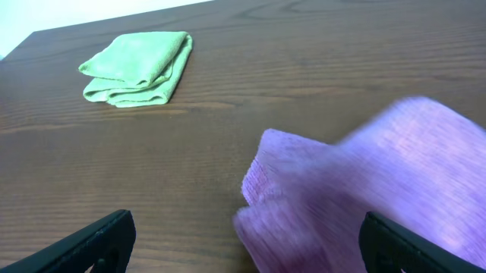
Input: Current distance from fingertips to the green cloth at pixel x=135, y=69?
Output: 0.330 m.
